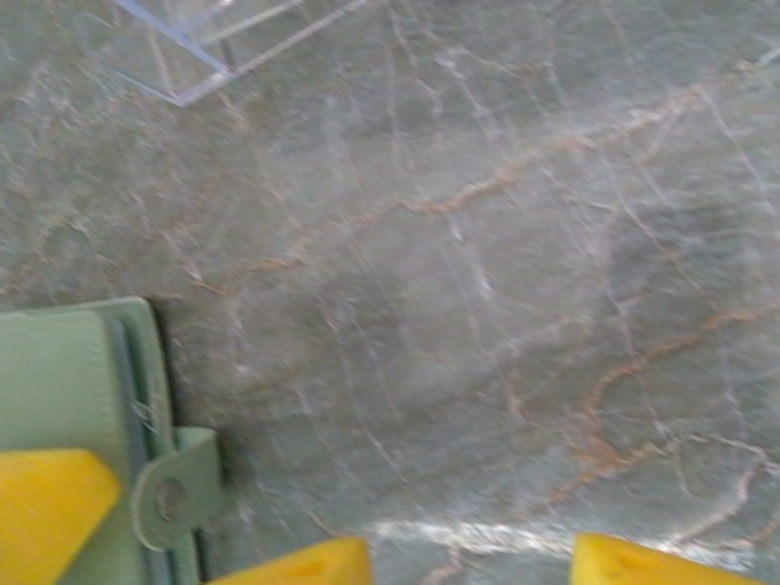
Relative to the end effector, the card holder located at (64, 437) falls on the left.
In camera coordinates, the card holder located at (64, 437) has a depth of 17 cm.
